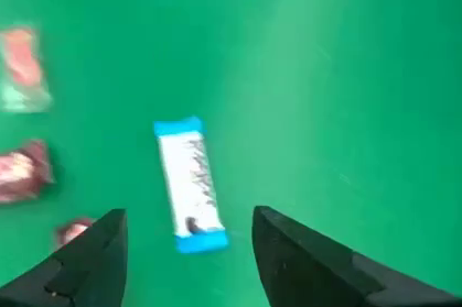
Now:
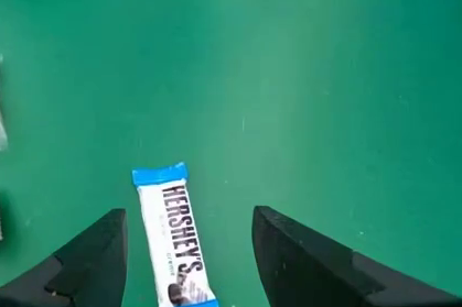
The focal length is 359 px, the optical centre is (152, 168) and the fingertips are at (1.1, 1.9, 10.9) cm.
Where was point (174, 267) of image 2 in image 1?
[191, 203]
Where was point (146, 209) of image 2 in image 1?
[165, 155]
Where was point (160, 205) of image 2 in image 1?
[178, 153]
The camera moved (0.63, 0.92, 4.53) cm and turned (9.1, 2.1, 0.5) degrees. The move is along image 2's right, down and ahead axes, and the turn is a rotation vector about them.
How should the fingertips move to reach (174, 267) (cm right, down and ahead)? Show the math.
Match in image 1: (191, 203)
Lens distortion: small
Without the rotation = (191, 203) rotated by (-9.1, -2.1, -0.5) degrees = (179, 261)
Shift in y = 261 − 267 = -6 px, too small to triangulate
Estimated depth ≈ 20.7 cm
Right of the camera = (x − centre x) × depth ÷ focal length = (174 − 152) × 20.7 ÷ 359 = 1.3 cm
Down from the camera = (y − centre y) × depth ÷ focal length = (267 − 168) × 20.7 ÷ 359 = 5.7 cm
Offset = (right, down, depth) − fingertips = (1.3, 5.7, 20.7) − (1.1, 1.9, 10.9) = (0.2, 3.8, 9.8) cm
If I closed now, would that point be between the fingertips? no
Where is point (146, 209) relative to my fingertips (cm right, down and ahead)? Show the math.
Match in image 1: (165, 155)
Lens distortion: small
Without the rotation = (165, 155) rotated by (-9.1, -2.1, -0.5) degrees = (152, 212)
Shift in x = 152 − 146 = 6 px, too small to triangulate
Estimated depth ≈ 21.8 cm
Right of the camera = (x − centre x) × depth ÷ focal length = (146 − 152) × 21.8 ÷ 359 = -0.4 cm
Down from the camera = (y − centre y) × depth ÷ focal length = (209 − 168) × 21.8 ÷ 359 = 2.5 cm
Offset = (right, down, depth) − fingertips = (-0.4, 2.5, 21.8) − (1.1, 1.9, 10.9) = (-1.5, 0.6, 10.9) cm
If I closed now, would that point be between the fingertips? no
